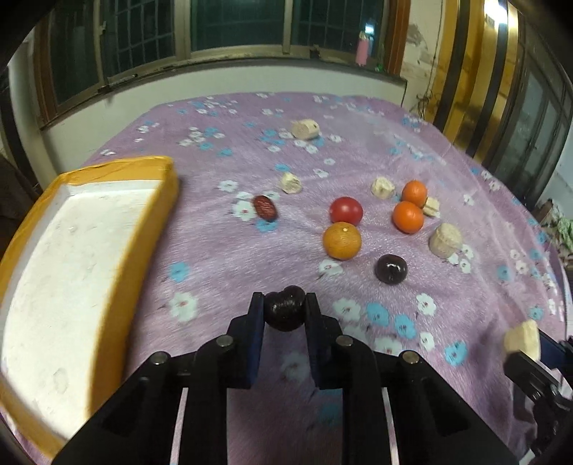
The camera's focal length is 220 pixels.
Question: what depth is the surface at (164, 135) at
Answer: 35 cm

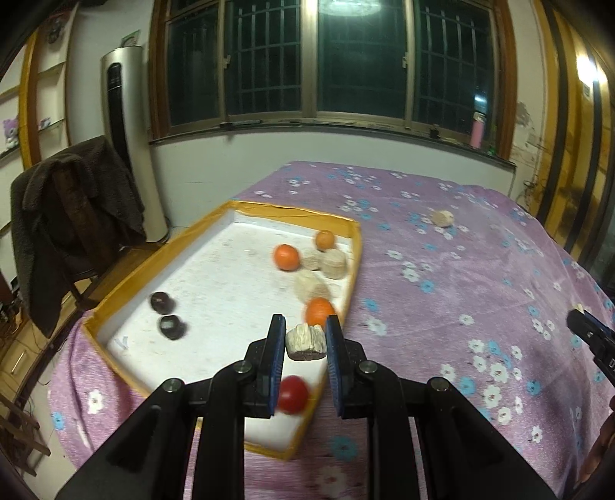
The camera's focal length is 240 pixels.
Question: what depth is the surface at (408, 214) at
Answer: 45 cm

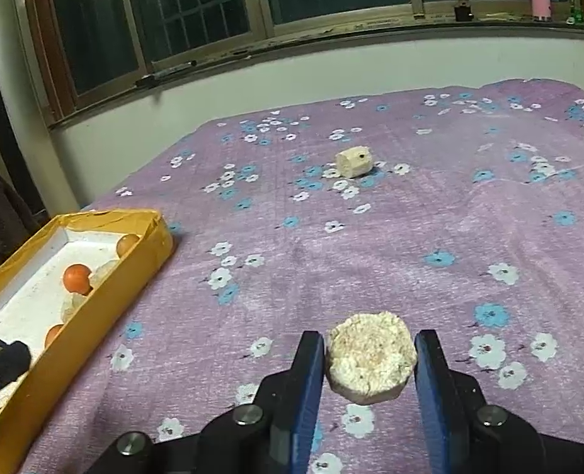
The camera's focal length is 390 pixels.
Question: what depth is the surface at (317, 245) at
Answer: 33 cm

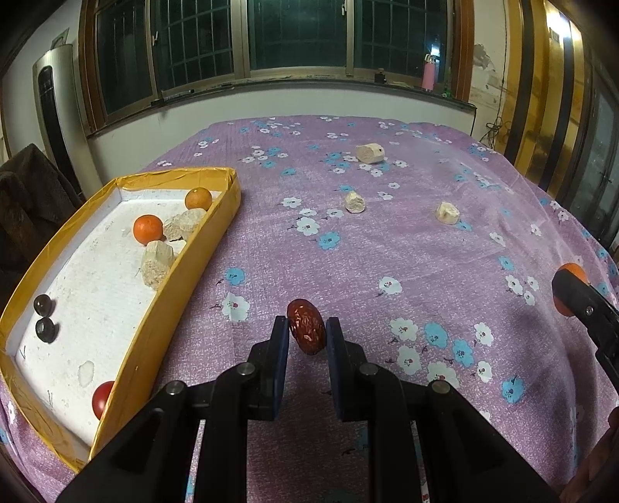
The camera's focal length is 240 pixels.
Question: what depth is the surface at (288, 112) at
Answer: 112 cm

